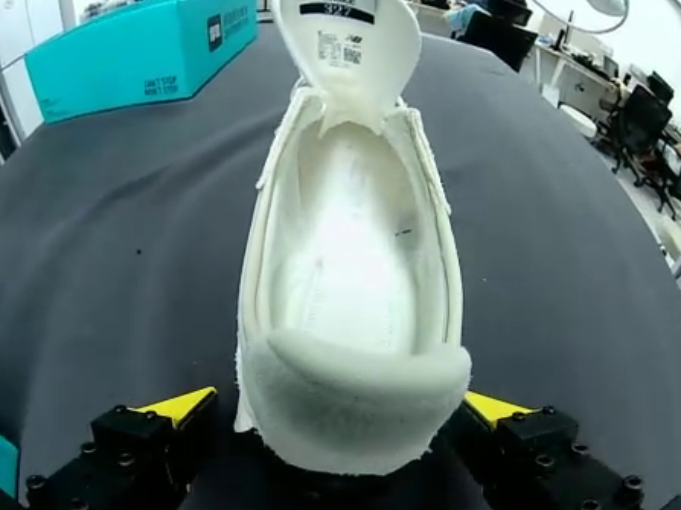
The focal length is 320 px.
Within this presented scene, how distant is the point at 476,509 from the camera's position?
11.8 cm

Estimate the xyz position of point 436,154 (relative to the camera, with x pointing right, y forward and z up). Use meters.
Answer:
(0.097, 0.306, 0.103)

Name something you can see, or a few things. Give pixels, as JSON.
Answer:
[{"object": "shoe", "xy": [351, 341]}]

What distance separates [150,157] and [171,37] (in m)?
0.165

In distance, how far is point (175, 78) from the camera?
322 millimetres

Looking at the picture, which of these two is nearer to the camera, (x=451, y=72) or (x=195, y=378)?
(x=195, y=378)

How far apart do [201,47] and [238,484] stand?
1.554 ft

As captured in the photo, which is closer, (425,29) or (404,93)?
(404,93)

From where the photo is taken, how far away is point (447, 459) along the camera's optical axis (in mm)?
136

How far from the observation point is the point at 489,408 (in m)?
0.081

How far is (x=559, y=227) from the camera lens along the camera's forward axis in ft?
0.870

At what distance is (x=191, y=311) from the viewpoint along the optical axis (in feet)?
0.572

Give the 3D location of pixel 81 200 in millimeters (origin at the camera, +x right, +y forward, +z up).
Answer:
(-239, 224, 55)

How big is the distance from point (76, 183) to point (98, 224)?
0.291ft

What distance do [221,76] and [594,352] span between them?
54.6 centimetres

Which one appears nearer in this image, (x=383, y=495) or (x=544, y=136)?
(x=383, y=495)

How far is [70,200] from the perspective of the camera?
8.78 inches

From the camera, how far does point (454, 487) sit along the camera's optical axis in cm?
12.6
